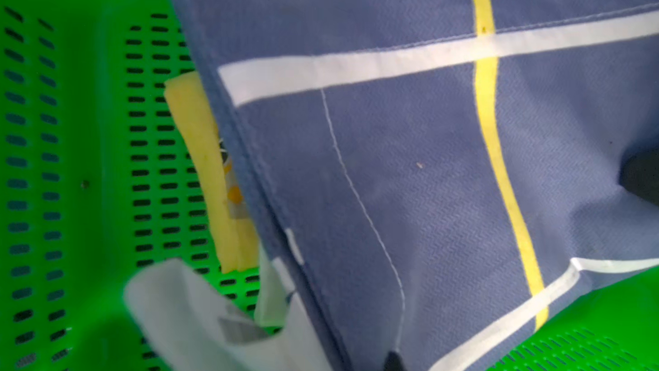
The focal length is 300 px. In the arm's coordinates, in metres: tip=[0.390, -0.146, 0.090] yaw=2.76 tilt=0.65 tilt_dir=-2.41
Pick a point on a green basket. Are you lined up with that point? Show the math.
Green basket: pixel (73, 202)
Spot straight below the gripper: (373, 341)
Gap right in the image ≈ -0.112 m
Gap up in the image ≈ 0.041 m
Image right, in the arm's axes = (cos(yaw), sin(yaw)) = (cos(2.76), sin(2.76)) = (-0.928, 0.372)
Image up, in the arm's axes = (-sin(yaw), cos(yaw)) = (-0.372, -0.928)
Move = gap right × image right + gap up × image up = -0.112 × (-0.928, 0.372) + 0.041 × (-0.372, -0.928) = (0.089, -0.080) m
Goal = tip + move = (0.390, -0.146) + (0.089, -0.080) = (0.479, -0.226) m
Length of the move = √(0.089² + (-0.080)²) = 0.120 m
Lined up (within 0.02 m)? 0.120 ≥ 0.02, so no
